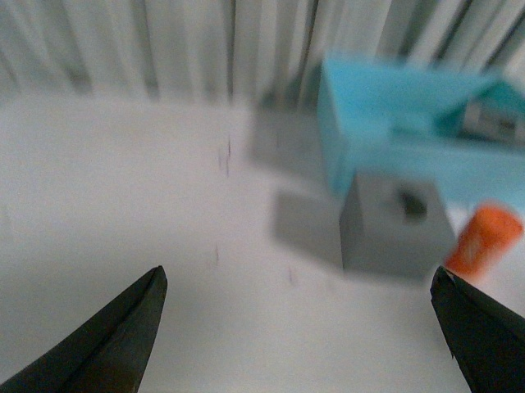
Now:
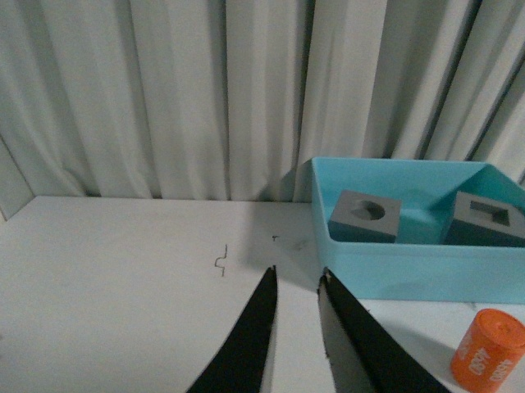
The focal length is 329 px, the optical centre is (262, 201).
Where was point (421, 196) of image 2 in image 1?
[428, 108]
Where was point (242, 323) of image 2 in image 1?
on the gripper
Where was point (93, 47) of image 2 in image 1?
out of view
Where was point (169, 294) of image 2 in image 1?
[173, 186]
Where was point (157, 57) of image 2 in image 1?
out of view
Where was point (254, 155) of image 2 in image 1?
[261, 51]
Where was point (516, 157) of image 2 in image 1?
out of view
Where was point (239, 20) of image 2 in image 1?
out of view
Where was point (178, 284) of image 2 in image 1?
[182, 178]
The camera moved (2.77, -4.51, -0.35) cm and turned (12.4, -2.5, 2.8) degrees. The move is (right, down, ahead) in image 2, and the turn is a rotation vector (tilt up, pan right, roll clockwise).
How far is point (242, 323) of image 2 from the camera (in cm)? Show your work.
Match in image 1: it moves with the camera, so can't triangulate
Depth ~ 7.4 cm
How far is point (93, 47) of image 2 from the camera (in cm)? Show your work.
Match in image 1: out of view, so can't triangulate
Depth ~ 47.0 cm
